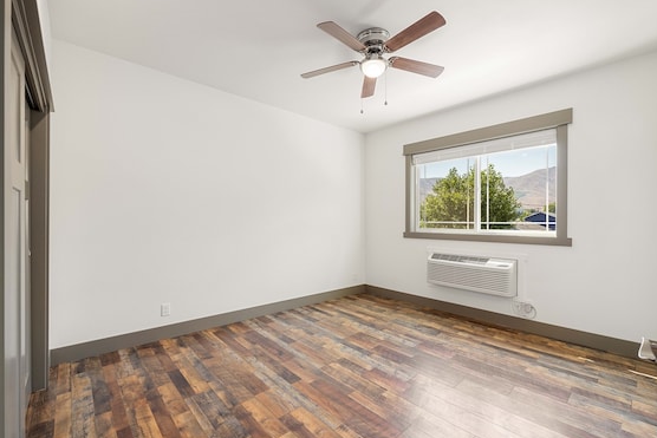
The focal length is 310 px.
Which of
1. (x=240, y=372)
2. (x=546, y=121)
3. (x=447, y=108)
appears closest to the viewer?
(x=240, y=372)

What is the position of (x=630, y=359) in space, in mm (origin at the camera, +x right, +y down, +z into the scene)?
(2586, 1205, 2536)

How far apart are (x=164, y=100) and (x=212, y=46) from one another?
0.85 meters

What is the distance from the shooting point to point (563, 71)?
113 inches

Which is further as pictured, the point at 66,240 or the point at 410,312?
the point at 410,312

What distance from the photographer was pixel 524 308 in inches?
127

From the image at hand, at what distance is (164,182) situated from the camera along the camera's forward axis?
311cm

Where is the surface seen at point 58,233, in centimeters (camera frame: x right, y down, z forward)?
(-216, 12, 258)

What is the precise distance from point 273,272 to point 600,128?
3.72 m

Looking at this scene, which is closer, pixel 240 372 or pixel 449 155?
pixel 240 372

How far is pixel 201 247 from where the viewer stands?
333cm

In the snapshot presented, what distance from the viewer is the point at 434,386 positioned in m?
2.19

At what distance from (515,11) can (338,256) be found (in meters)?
3.47

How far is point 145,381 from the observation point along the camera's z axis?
7.51 ft

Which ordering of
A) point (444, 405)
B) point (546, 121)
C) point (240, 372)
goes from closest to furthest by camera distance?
1. point (444, 405)
2. point (240, 372)
3. point (546, 121)

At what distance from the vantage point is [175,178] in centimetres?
317

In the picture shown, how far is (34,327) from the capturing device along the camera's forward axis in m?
2.14

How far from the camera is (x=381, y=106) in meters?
3.87

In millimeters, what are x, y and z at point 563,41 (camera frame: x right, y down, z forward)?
(1878, -1415, 2421)

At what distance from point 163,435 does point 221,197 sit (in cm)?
228

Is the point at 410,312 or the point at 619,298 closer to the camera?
the point at 619,298

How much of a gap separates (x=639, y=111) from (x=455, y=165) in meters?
1.81

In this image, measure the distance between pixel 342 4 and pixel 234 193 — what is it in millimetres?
2224
